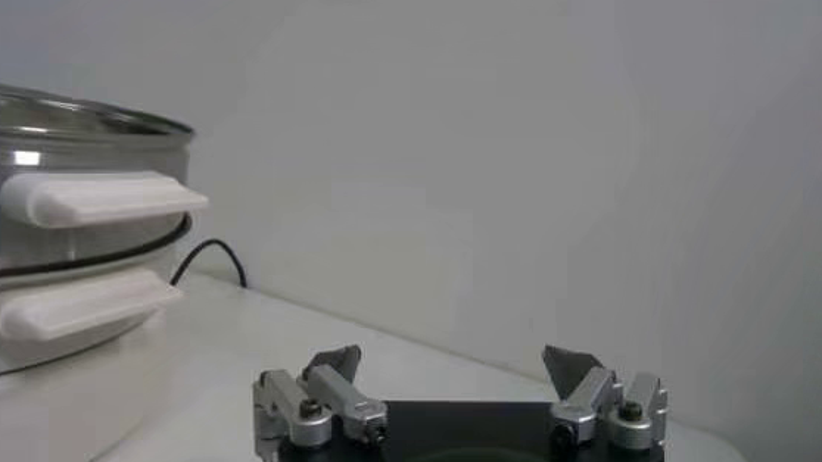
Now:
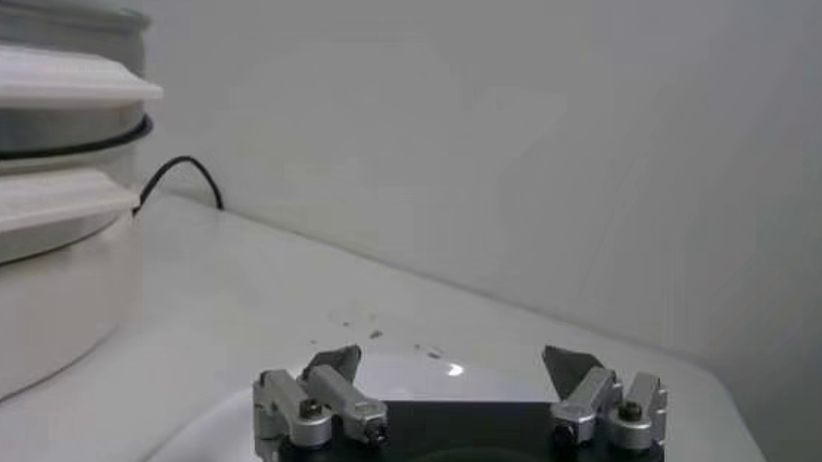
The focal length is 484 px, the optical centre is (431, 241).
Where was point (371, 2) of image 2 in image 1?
[386, 99]
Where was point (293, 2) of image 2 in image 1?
[316, 100]
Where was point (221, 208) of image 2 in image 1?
[244, 286]
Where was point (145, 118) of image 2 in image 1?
[185, 215]
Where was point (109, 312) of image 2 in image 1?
[146, 397]
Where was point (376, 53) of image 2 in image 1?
[391, 143]
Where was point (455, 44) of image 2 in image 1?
[464, 135]
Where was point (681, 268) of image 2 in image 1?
[690, 339]
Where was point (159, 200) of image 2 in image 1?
[188, 281]
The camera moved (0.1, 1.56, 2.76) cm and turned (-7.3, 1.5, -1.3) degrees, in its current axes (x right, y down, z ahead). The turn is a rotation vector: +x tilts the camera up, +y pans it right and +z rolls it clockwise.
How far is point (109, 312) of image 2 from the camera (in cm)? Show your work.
Same point in image 1: (146, 397)
Lens distortion: small
Without the rotation = (146, 397) rotated by (7.3, -1.5, 1.3) degrees = (135, 327)
Shift in x = 135 - 109 = 26 px
Pixels from centre = 135 - 431 = -296 px
Depth = (focal length × move right - pixels from centre × move ahead) / shift = (484 × 0.1 - (-296) × 2.76) / 26 = (48.4 - (-816.96)) / 26 = 865.36 / 26 = 33.3 cm
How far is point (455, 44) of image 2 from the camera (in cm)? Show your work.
Same point in image 1: (464, 135)
Lens distortion: small
Without the rotation = (464, 135) rotated by (7.3, -1.5, 1.3) degrees = (455, 69)
Shift in y = 69 - 44 = 25 px
Pixels from centre = 69 - 241 = -172 px
Depth = (focal length × move down - pixels from centre × move ahead) / shift = (484 × 1.56 - (-172) × 2.76) / 25 = (755.04 - (-474.72)) / 25 = 1229.76 / 25 = 49.2 cm
